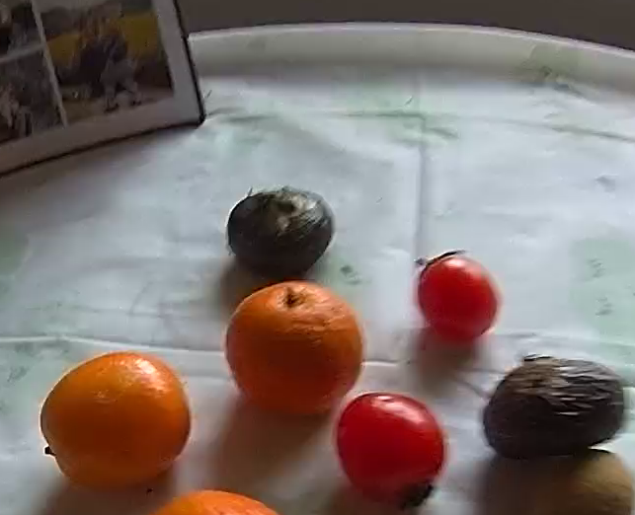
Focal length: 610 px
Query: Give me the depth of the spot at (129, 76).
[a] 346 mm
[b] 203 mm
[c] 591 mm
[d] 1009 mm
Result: [a] 346 mm
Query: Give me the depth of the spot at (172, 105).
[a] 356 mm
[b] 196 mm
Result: [a] 356 mm
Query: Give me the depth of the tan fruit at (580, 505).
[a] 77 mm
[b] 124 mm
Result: [b] 124 mm
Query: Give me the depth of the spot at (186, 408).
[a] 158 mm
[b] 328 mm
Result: [a] 158 mm
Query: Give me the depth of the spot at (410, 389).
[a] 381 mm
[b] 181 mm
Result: [b] 181 mm
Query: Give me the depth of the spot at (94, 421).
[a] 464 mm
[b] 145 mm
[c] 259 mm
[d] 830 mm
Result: [b] 145 mm
